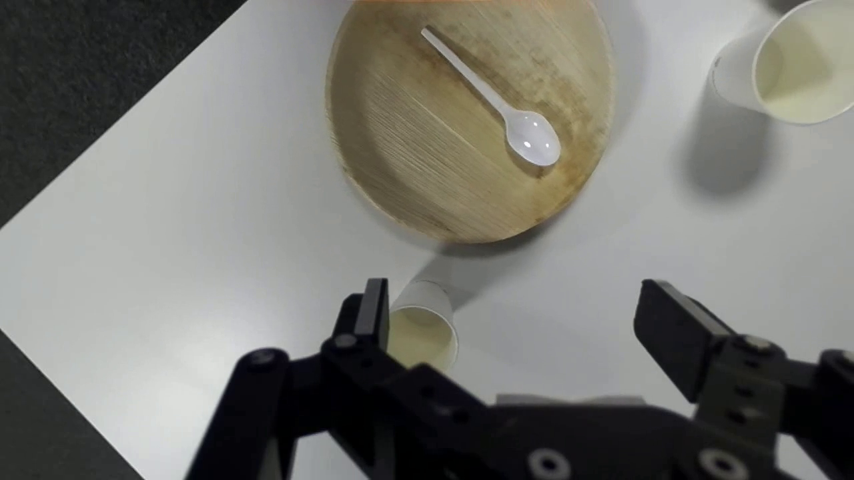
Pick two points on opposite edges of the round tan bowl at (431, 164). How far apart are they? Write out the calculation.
True size ~ 24.2 cm
Edge pixels: (329, 121), (610, 121)
Apparent size = 610 - 329 = 281 px
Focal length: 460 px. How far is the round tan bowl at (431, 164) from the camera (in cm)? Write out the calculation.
Distance = focal length * true size / apparent size = 460 * 24.2 / 281 = 39.6 cm
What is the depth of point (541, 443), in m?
0.076
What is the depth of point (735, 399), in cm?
8.8
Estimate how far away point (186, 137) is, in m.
0.461
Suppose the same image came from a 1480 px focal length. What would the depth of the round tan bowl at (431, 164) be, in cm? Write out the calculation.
Distance = focal length * true size / apparent size = 1480 * 24.2 / 281 = 127.5 cm
